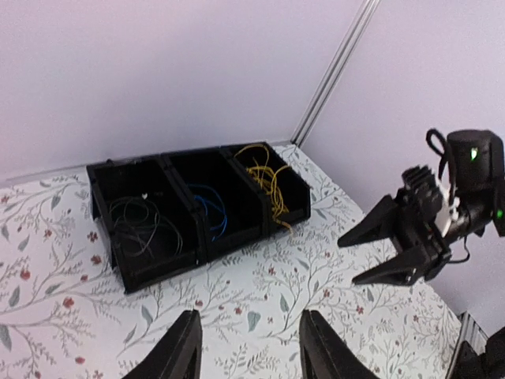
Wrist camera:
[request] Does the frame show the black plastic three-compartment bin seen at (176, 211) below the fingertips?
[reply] No.
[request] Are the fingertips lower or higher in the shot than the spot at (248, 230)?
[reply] The fingertips are lower in the shot.
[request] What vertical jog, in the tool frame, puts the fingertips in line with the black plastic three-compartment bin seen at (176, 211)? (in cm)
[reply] The gripper should go 11.1 cm down.
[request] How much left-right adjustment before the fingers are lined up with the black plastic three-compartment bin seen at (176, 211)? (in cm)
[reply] It's 10.9 cm left.
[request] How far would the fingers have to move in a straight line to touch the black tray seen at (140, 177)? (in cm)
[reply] 35.9 cm away.
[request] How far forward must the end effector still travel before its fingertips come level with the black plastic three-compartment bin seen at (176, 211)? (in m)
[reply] 0.267 m.
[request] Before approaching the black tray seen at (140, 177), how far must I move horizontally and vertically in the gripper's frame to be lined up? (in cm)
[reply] Move the gripper 17.4 cm left and 7.3 cm down.
